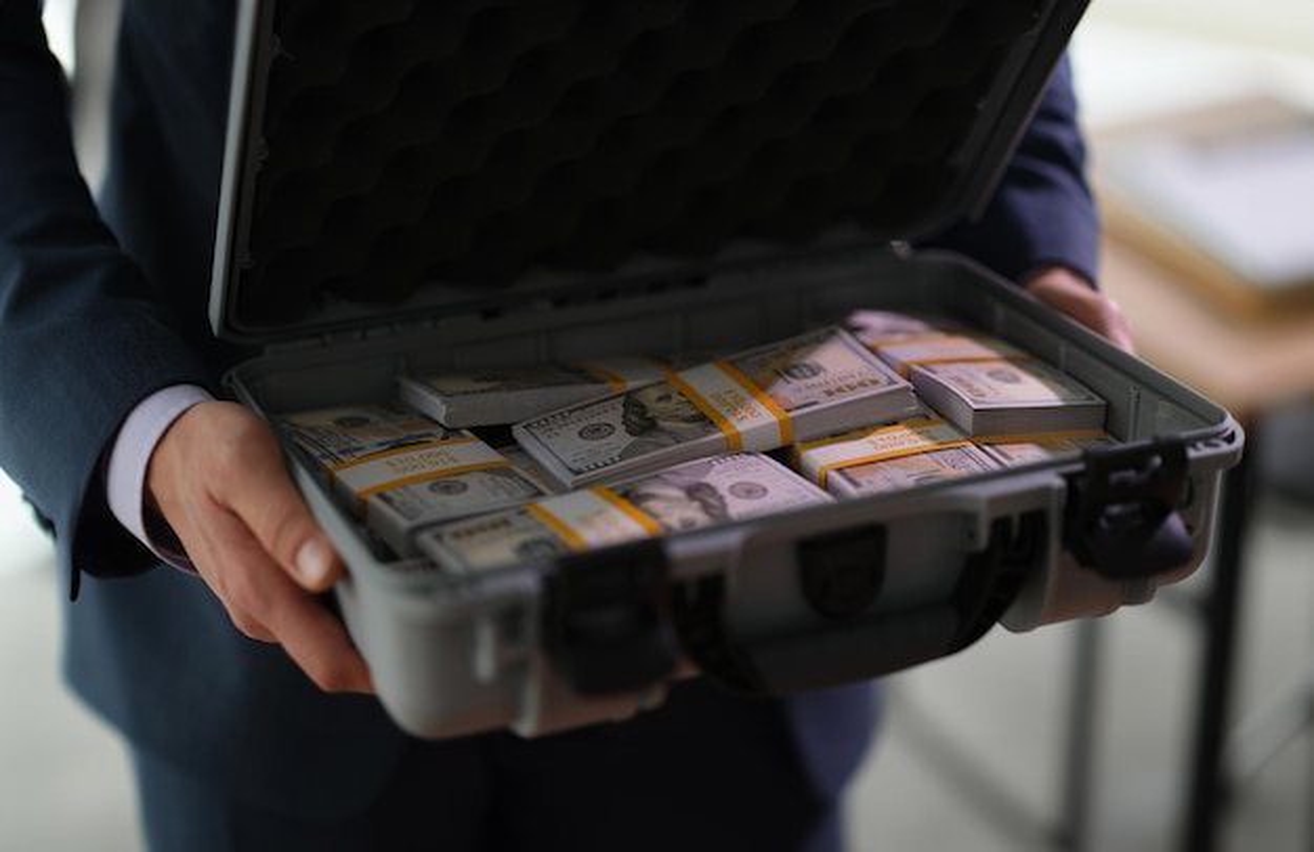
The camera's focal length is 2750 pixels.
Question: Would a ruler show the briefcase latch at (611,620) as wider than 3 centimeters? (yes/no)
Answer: yes

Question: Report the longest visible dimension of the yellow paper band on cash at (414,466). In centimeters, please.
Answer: That's around 6.5 centimeters.

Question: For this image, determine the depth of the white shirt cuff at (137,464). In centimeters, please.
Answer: Somewhere near 99.5 centimeters.

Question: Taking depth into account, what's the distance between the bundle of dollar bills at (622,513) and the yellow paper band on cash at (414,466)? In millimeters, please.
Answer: About 91 millimeters.

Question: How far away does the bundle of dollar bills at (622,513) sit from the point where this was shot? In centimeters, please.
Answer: Depth: 99.7 centimeters.

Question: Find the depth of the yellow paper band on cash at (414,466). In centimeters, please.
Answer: Estimated at 103.9 centimeters.

